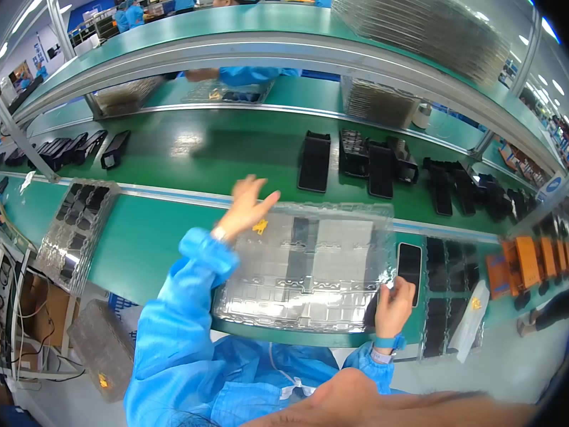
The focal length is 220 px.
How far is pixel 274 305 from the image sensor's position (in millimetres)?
415

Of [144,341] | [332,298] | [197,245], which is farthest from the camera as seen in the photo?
[332,298]

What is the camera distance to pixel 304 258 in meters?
0.476

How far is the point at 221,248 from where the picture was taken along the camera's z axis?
35.5cm

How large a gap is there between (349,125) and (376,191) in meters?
0.324

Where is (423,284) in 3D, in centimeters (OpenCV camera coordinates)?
(36.3, 18.2, 45.9)

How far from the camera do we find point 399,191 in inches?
23.71

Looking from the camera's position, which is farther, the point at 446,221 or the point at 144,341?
the point at 446,221

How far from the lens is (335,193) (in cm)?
59.9

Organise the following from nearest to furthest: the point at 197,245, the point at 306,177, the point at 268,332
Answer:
the point at 197,245 → the point at 268,332 → the point at 306,177

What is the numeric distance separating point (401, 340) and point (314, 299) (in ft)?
0.648

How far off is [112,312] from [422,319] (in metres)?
1.091

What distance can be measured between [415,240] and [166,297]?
1.999ft

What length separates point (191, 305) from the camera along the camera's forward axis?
0.326 meters

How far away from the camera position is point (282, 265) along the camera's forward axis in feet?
1.510

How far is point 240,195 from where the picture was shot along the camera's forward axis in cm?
41.6

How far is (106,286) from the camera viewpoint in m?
0.411

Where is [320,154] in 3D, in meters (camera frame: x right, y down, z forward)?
(0.108, -0.172, 0.624)

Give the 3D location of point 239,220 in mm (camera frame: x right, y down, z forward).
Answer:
(-78, 13, 372)

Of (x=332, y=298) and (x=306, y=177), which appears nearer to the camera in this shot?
(x=332, y=298)

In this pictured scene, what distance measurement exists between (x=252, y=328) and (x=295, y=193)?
0.384 meters

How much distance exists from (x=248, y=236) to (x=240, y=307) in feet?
0.525
